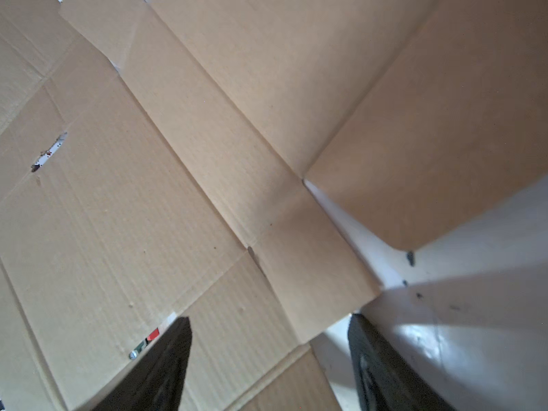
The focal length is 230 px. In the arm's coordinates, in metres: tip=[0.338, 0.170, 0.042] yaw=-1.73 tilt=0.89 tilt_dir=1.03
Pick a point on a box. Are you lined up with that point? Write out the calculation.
Box: pixel (183, 178)
Going straight down, the gripper lands at: (296, 311)
Gap right in the image ≈ -0.076 m
Gap up in the image ≈ 0.055 m
Image right, in the arm's axes = (cos(yaw), sin(yaw)) = (cos(-1.73), sin(-1.73)) = (-0.159, -0.987)
Image up, in the arm's axes = (-sin(yaw), cos(yaw)) = (0.987, -0.159)
Move = gap right · image right + gap up · image up = -0.076 · (-0.159, -0.987) + 0.055 · (0.987, -0.159) = (0.066, 0.066) m
Goal = tip + move = (0.338, 0.170) + (0.066, 0.066) = (0.404, 0.236) m
Length of the move = √(0.066² + 0.066²) = 0.093 m
Lined up (within 0.02 m)? 0.093 ≥ 0.02, so no
